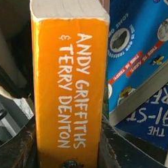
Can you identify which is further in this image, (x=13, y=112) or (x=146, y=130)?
(x=13, y=112)

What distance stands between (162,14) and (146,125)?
0.112 meters

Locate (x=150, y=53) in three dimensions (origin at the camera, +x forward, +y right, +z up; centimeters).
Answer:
(29.2, 6.5, 3.0)

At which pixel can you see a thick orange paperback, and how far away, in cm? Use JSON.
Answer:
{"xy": [67, 72], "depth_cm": 8.6}

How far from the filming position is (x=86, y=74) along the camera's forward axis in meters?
0.087

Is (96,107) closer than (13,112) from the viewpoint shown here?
Yes

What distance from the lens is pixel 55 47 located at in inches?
3.23

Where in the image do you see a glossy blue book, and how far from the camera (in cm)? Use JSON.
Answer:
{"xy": [144, 44], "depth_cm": 30.0}

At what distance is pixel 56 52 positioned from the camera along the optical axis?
0.083 metres

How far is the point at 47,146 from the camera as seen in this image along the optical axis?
96mm

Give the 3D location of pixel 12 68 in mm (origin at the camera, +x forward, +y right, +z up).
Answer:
(253, -63, 13)

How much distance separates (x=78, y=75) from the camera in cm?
8.7

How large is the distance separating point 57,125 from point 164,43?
8.36 inches

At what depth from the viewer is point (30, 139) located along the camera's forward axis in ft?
0.337

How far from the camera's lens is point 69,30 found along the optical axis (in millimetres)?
81

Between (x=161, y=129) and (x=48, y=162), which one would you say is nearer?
(x=48, y=162)

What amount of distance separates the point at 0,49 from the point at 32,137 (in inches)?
5.92

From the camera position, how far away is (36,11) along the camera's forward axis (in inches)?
3.27

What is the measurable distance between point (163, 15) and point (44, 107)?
23.1 cm
